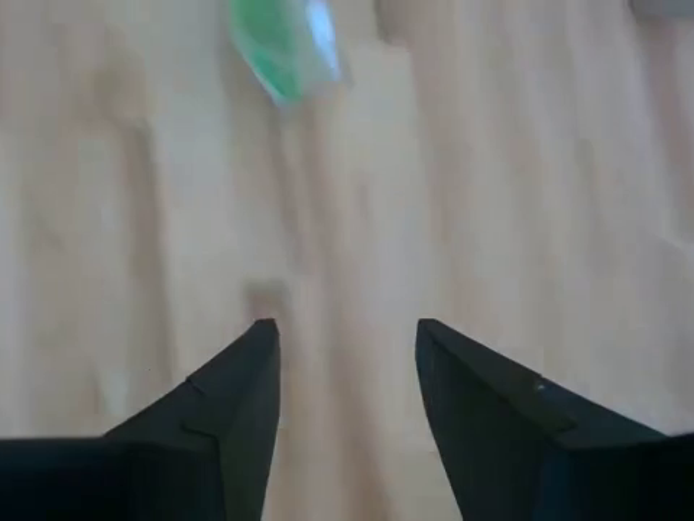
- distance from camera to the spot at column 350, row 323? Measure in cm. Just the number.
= 30.6
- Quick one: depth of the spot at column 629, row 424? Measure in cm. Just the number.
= 6.7
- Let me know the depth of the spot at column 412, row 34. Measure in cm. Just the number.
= 35.4
